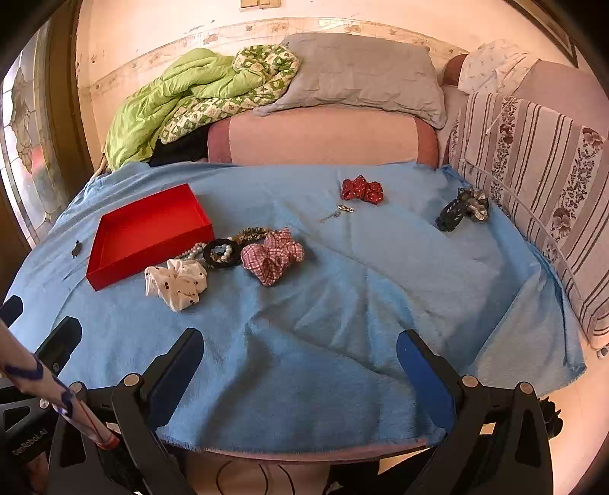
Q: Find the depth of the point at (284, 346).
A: Somewhere near 22.0cm.
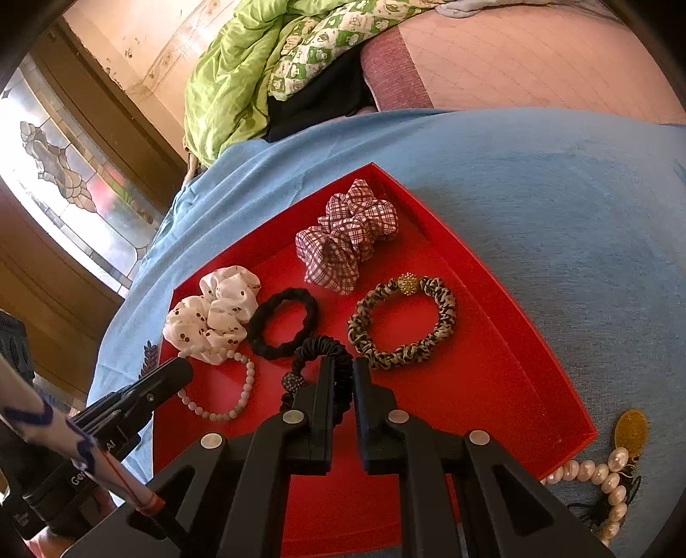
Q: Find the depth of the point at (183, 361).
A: Somewhere near 14.8cm.
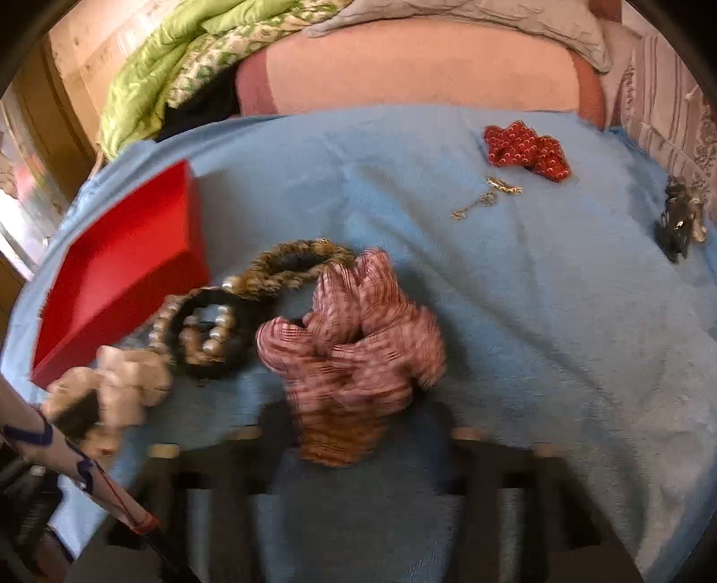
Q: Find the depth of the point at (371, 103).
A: Somewhere near 40.7cm.
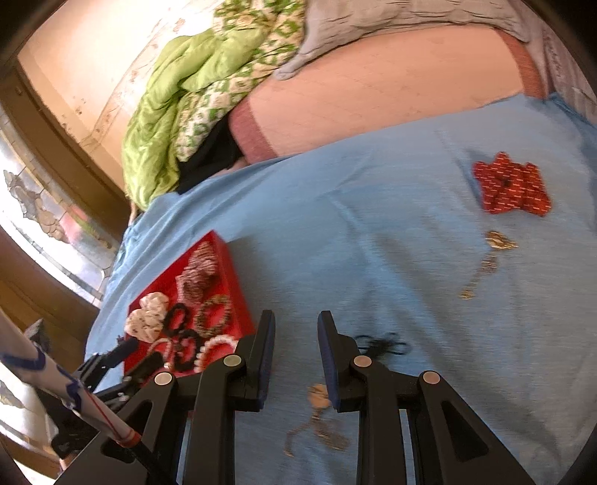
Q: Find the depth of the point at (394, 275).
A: Somewhere near 19.4cm.
